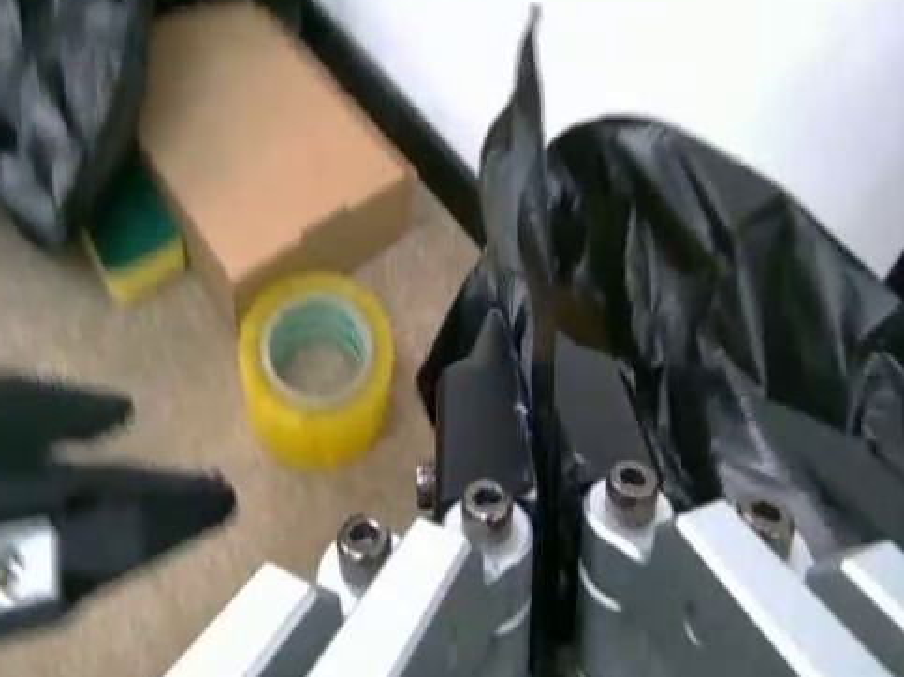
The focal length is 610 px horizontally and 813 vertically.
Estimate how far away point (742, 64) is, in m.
0.378
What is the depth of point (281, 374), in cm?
49.6
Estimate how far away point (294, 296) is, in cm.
49.6
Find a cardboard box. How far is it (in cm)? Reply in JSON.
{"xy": [279, 176], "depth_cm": 53.5}
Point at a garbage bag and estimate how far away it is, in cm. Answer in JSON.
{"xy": [641, 245], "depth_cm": 18.8}
